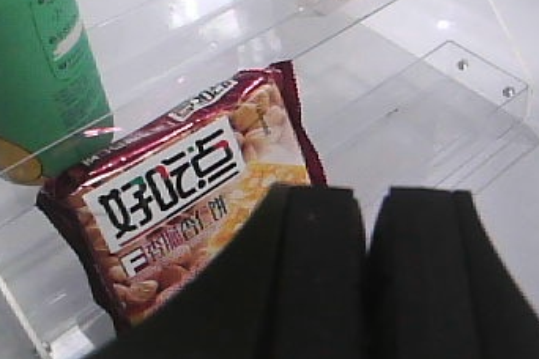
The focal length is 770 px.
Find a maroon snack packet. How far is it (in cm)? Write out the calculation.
Location: (152, 205)
Edge pixels: (81, 259), (300, 125)
Apparent size = √((300 − 81)² + (259 − 125)²) = 257 px
Real size ≈ 13.1 cm
Depth = focal length × real size / apparent size = 770 × 13.1 / 257 = 39.2 cm
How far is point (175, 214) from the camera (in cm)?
38.6
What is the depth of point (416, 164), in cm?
53.7
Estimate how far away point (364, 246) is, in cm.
10.0
